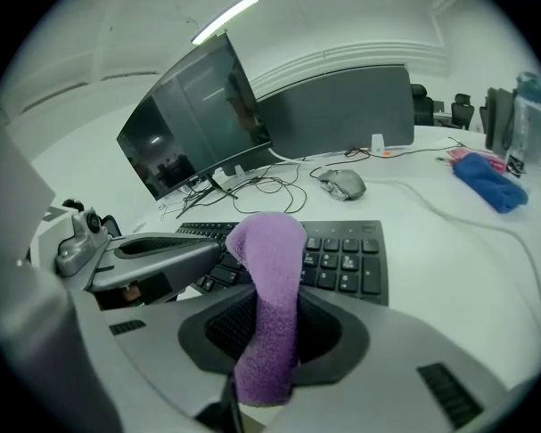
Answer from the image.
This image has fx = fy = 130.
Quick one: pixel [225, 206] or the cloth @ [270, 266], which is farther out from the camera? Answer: Pixel [225, 206].
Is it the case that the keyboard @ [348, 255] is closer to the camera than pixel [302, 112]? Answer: Yes.
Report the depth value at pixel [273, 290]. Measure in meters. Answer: ~0.084 m.
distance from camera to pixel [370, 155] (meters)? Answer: ~0.331 m.
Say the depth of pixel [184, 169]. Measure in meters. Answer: ~0.438 m.
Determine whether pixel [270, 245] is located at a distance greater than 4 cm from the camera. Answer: Yes.
